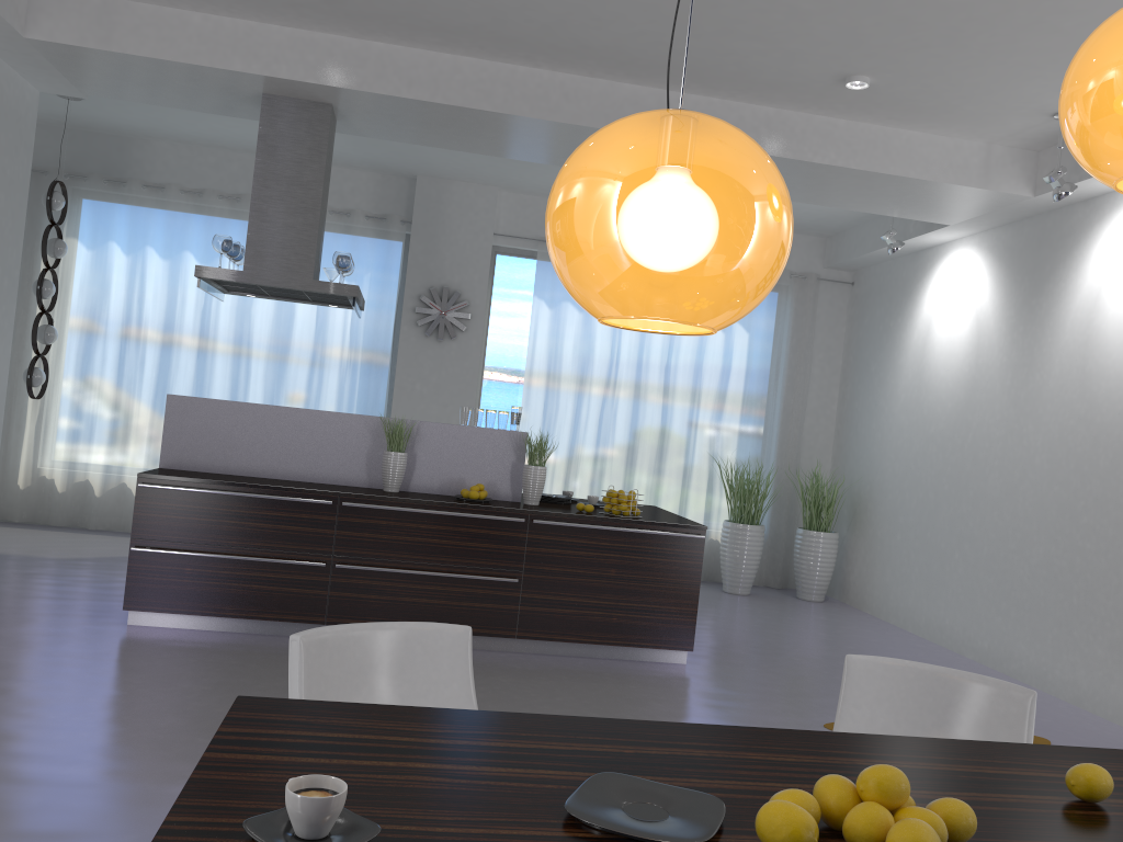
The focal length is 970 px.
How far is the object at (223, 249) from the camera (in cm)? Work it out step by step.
Opposite edges: (221, 234), (221, 268)
True size ≈ 20.8 cm
Size in the image = 268 - 234 = 34 px
Distance = focal length · true size / size in the image = 970 · 20.8 / 34 = 593.4 cm
